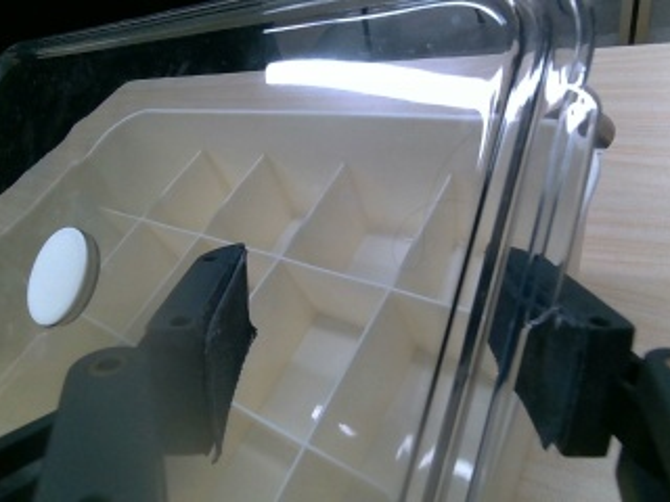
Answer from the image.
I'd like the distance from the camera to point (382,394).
18.6 cm

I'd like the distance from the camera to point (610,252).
20.5 cm

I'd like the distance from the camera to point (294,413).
20.7 cm

